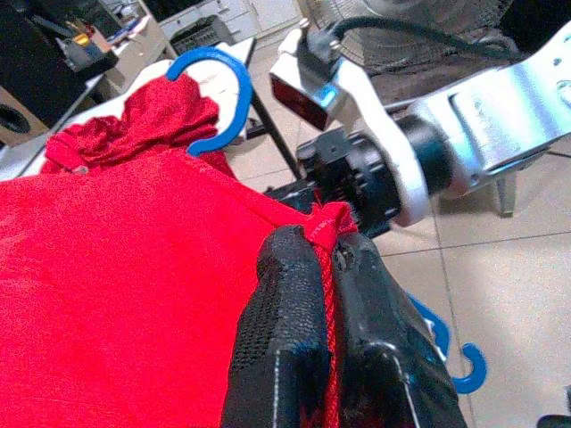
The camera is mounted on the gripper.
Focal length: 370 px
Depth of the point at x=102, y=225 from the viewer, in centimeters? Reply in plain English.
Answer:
The camera is separated from the point at x=102, y=225 by 14.1 cm.
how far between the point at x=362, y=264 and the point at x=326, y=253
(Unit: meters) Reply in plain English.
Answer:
The distance of the point at x=362, y=264 from the point at x=326, y=253 is about 0.008 m.
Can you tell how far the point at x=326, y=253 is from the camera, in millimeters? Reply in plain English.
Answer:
The distance between the lens and the point at x=326, y=253 is 76 mm.
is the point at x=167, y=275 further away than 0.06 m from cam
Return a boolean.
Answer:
true
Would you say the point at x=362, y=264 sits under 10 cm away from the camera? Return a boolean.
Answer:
true
